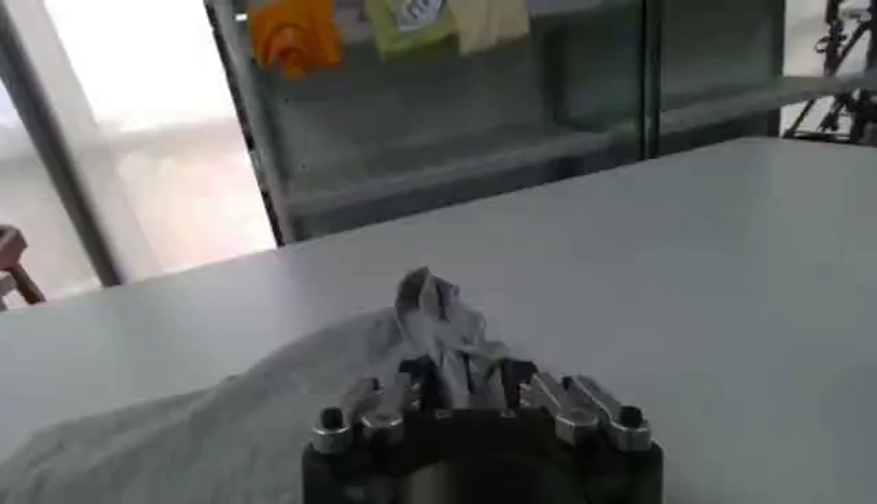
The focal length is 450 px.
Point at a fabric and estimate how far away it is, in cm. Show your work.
Pixel: (293, 32)
Edge pixels: (254, 47), (336, 29)
Size in pixels = sqrt((336 - 254)**2 + (47 - 29)**2) = 84 px
Actual size ~ 17.9 cm
Depth = focal length * actual size / size in pixels = 450 * 17.9 / 84 = 95.9 cm
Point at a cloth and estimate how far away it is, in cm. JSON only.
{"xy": [491, 25], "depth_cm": 107.4}
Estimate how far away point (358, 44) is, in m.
1.03
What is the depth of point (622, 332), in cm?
30.4
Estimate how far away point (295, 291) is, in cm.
45.5
